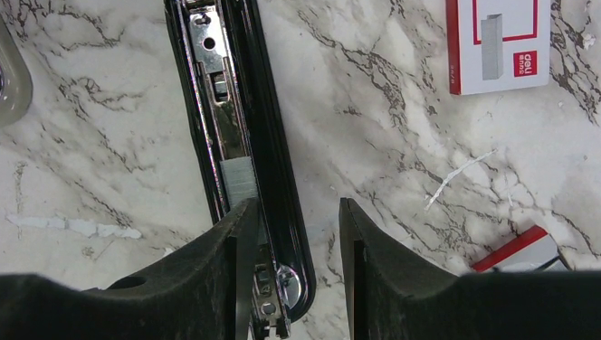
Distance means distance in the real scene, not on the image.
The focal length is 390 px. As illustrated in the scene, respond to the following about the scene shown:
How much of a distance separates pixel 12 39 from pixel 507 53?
0.677 feet

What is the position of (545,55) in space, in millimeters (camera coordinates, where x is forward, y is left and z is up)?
(158, -102, 48)

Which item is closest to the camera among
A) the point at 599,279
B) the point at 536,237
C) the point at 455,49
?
the point at 599,279

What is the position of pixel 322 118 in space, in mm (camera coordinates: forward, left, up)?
(175, -10, 23)

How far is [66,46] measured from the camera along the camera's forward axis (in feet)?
0.546

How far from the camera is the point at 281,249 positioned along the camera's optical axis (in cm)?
17.7

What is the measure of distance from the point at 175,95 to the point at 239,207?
0.070 metres

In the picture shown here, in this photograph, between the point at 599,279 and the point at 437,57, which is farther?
the point at 437,57

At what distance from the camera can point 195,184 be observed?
183 millimetres

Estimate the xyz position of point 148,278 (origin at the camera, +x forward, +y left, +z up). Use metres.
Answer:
(0.075, 0.028, -0.021)

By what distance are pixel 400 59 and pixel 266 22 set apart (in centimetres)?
6.0

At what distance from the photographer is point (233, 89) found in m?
0.149

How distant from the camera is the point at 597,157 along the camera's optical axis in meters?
0.180

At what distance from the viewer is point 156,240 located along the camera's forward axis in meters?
0.190

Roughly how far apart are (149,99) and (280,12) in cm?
6.8

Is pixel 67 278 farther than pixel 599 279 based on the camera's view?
Yes

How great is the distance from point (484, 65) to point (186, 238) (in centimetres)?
15.4

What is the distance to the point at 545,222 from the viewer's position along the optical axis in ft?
0.620

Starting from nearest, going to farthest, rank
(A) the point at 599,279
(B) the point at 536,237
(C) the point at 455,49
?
1. (A) the point at 599,279
2. (C) the point at 455,49
3. (B) the point at 536,237

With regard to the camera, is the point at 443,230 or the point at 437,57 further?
the point at 443,230

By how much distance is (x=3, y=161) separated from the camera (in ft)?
0.590

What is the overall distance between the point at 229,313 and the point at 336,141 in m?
0.101

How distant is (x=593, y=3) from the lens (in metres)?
0.162
